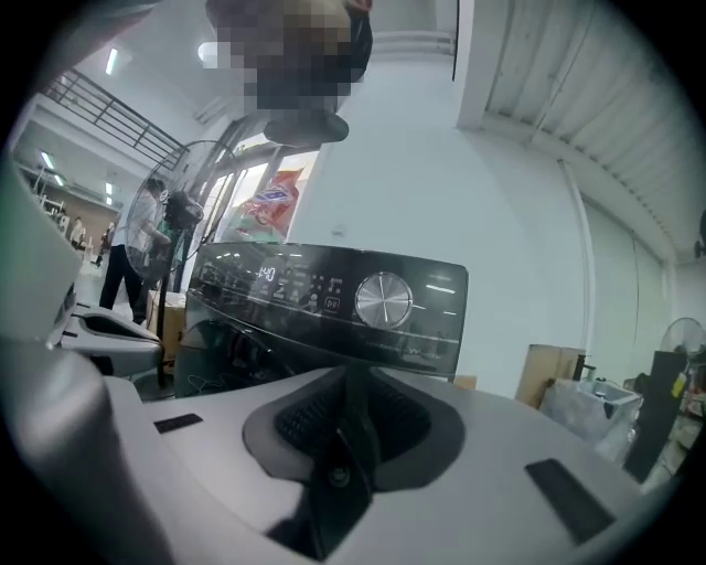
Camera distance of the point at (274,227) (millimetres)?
Approximately 340 millimetres.
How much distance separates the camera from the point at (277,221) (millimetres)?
344 millimetres or so.
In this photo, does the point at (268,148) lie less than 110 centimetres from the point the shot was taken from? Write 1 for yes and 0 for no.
0
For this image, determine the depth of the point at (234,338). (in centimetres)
Its depth is about 19.0 centimetres.
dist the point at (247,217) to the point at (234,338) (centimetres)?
25.2 centimetres
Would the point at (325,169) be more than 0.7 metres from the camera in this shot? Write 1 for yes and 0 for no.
1
